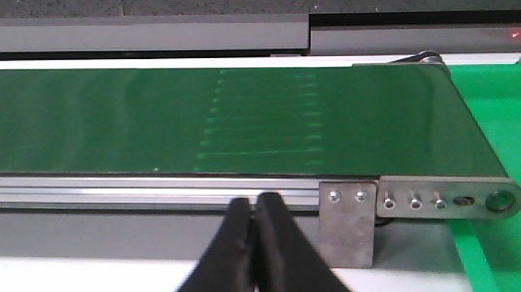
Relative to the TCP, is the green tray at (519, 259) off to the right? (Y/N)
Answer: Y
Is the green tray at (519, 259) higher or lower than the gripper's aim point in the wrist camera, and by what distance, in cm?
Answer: down 13.6 cm
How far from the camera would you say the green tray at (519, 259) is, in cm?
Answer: 31.6 cm
